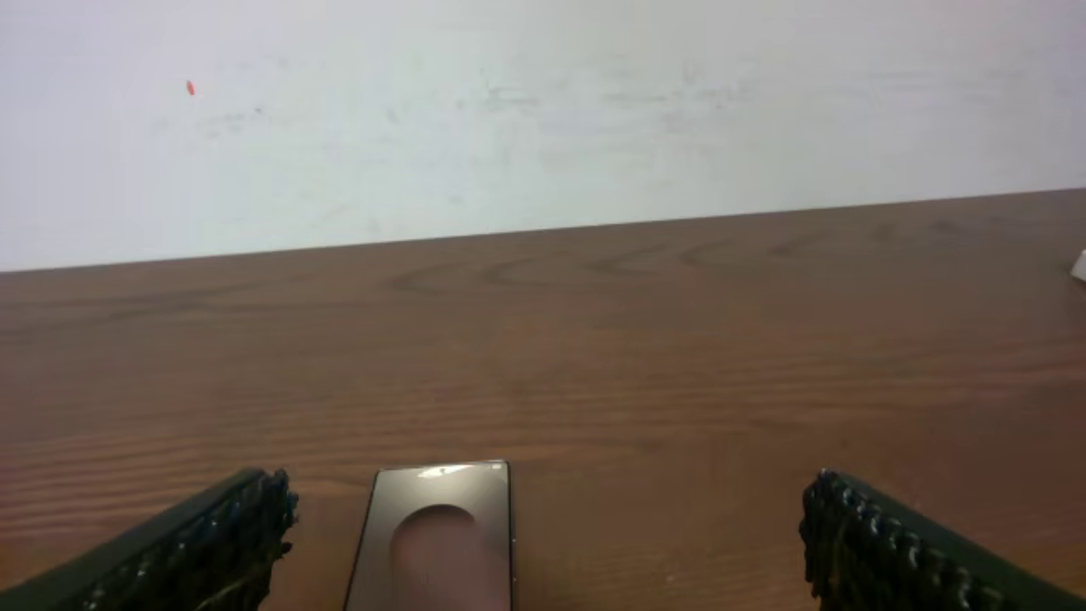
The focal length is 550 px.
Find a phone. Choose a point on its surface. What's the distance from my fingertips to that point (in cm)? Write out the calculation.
Where the fingertips would meet: at (542, 501), depth ≈ 9.5 cm
Phone: at (435, 566), depth ≈ 26.9 cm
Ahead = object depth - fingertip depth = 26.9 - 9.5 = 17.4 cm
Right of the fingertips ≈ -5.4 cm
Down from the fingertips ≈ 9.4 cm
Total distance = √(ahead² + right² + down²) = √(17.4² + (-5.4)² + 9.4²) = 20.5 cm
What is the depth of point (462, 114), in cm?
55.1
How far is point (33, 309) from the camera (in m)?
0.480
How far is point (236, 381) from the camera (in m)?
0.392
